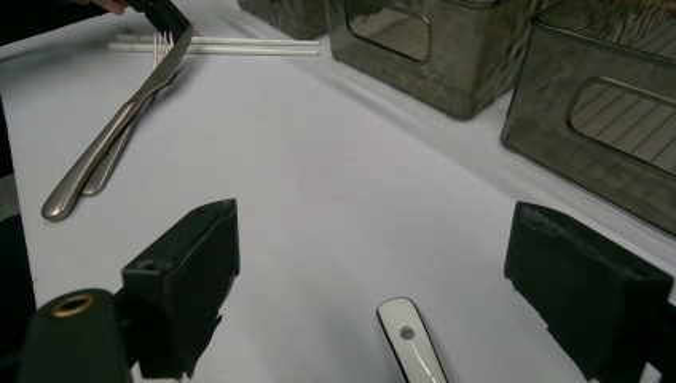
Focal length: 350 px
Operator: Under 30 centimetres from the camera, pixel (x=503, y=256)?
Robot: yes
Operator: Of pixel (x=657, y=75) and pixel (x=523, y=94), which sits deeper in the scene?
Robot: pixel (x=523, y=94)
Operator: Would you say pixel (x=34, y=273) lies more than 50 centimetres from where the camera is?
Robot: no
